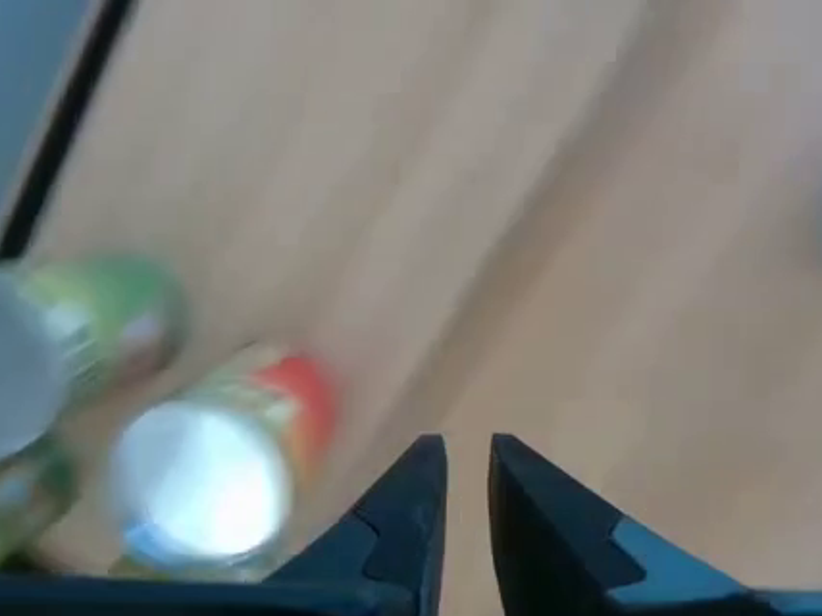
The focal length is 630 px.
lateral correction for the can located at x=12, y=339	left
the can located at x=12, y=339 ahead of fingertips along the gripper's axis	4 in
